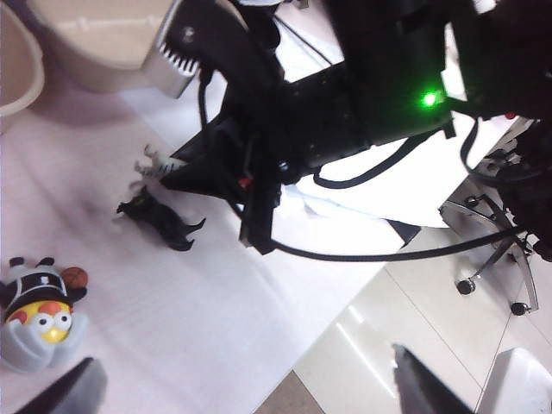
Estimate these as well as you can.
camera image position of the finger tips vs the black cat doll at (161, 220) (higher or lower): lower
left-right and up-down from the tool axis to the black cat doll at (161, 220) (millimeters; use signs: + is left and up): (76, -60)
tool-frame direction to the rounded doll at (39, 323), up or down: down
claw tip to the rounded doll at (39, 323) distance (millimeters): 142
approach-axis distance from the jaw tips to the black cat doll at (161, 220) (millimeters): 168
